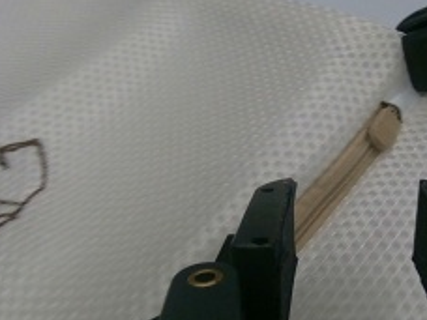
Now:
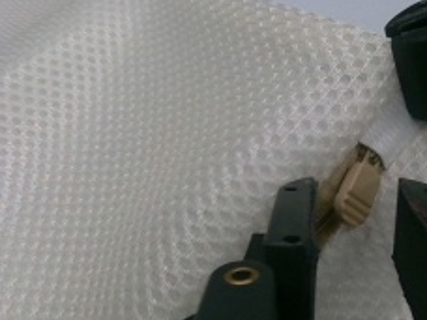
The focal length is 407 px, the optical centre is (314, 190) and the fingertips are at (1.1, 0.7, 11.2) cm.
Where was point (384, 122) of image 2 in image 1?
[397, 88]
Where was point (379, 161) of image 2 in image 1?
[397, 112]
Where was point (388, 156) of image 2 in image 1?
[403, 109]
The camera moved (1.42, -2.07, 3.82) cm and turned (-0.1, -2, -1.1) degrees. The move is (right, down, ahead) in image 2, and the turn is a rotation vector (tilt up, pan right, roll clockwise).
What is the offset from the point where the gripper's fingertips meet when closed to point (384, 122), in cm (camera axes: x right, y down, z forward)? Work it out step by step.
Same point in image 1: (397, 88)
Lens distortion: small
With the camera's turn undone = (397, 88) rotated by (0.1, 2, 1.1) degrees = (414, 88)
Shift in y = 88 − 122 = -34 px
Pixels from centre = 88 − 190 = -102 px
Depth = (focal length × move down − pixels from centre × move ahead) / shift = (407 × (-2.07) − (-102) × 3.82) / (-34) = (-842.49 − (-389.64)) / (-34) = -452.85 / (-34) = 13.3 cm
Right of the camera = (x − centre x) × depth / focal length = (384 − 314) × 13.3 / 407 = 2.3 cm
Down from the camera = (y − centre y) × depth / focal length = (122 − 190) × 13.3 / 407 = -2.2 cm
Offset = (right, down, depth) − fingertips = (2.3, -2.2, 13.3) − (1.1, 0.7, 11.2) = (1.2, -2.9, 2.1) cm
Is that point where the fingertips would close? no
